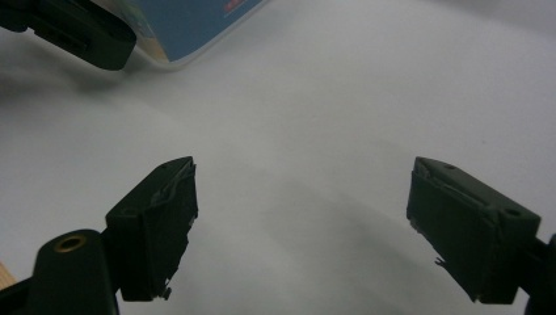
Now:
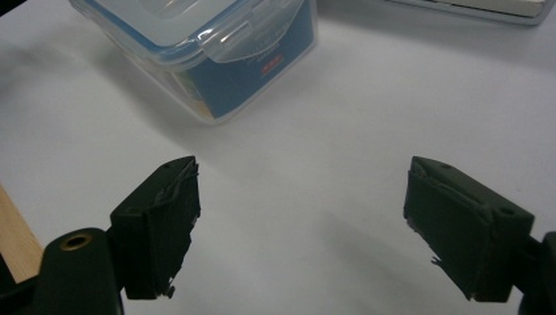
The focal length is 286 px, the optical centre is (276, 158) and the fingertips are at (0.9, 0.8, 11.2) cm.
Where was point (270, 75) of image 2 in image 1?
[235, 16]
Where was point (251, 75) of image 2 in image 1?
[212, 11]
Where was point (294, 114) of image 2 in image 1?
[260, 62]
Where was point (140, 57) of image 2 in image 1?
out of view
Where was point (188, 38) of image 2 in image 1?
out of view
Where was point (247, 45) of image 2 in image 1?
out of view
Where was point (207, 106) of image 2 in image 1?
[161, 46]
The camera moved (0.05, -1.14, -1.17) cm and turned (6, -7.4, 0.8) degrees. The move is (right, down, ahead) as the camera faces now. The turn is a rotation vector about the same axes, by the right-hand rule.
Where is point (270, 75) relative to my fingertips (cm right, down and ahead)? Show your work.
Same point in image 1: (235, 16)
Lens distortion: small
With the camera's turn undone = (235, 16) rotated by (-6, 7.4, -0.8) degrees = (272, 53)
Shift in y = 53 - 75 = -22 px
Pixels from centre = 53 - 158 = -105 px
Depth = (focal length * move down - pixels from centre * move ahead) / shift = (286 * (-1.14) - (-105) * (-1.17)) / (-22) = (-326.04 - 122.85) / (-22) = -448.89 / (-22) = 20.4 cm
Right of the camera = (x - centre x) * depth / focal length = (270 - 276) * 20.4 / 286 = -0.4 cm
Down from the camera = (y - centre y) * depth / focal length = (75 - 158) * 20.4 / 286 = -5.9 cm
Offset = (right, down, depth) - fingertips = (-0.4, -5.9, 20.4) - (0.9, 0.8, 11.2) = (-1.3, -6.7, 9.2) cm
Is that point where the fingertips would close? no
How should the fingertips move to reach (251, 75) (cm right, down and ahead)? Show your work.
Same point in image 1: (212, 11)
Lens distortion: small
With the camera's turn undone = (212, 11) rotated by (-6, 7.4, -0.8) degrees = (250, 50)
Shift in y = 50 - 75 = -25 px
Pixels from centre = 50 - 158 = -108 px
Depth = (focal length * move down - pixels from centre * move ahead) / shift = (286 * (-1.14) - (-108) * (-1.17)) / (-25) = (-326.04 - 126.36) / (-25) = -452.4 / (-25) = 18.1 cm
Right of the camera = (x - centre x) * depth / focal length = (251 - 276) * 18.1 / 286 = -1.6 cm
Down from the camera = (y - centre y) * depth / focal length = (75 - 158) * 18.1 / 286 = -5.3 cm
Offset = (right, down, depth) - fingertips = (-1.6, -5.3, 18.1) - (0.9, 0.8, 11.2) = (-2.5, -6.1, 6.9) cm
Is that point where the fingertips would close? no
